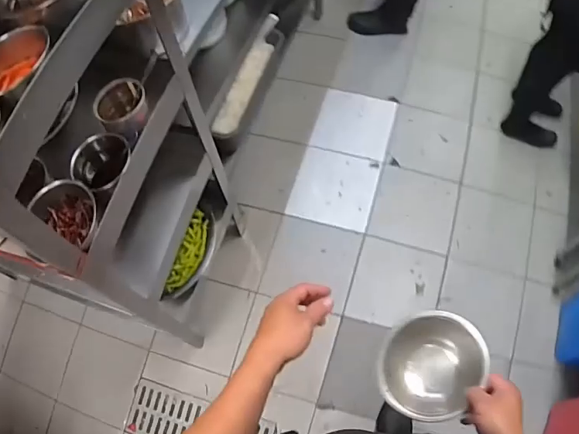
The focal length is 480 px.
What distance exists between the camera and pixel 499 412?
51.3cm

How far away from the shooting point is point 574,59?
4.470 feet

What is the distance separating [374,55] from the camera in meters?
1.962

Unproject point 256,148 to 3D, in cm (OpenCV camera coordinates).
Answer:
(-12.4, -25.9, 177.7)

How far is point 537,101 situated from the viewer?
165.6 cm

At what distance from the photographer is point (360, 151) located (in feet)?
5.744

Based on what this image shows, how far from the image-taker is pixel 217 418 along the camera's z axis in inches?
18.45

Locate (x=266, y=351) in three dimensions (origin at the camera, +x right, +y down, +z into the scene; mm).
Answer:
(-28, 157, 541)

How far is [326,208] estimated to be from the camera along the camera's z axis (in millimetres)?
1702

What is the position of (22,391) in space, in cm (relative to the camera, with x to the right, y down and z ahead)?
(-103.8, 62.9, 152.7)

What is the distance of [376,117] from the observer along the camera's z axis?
5.950 feet

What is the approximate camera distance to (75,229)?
79.5 cm
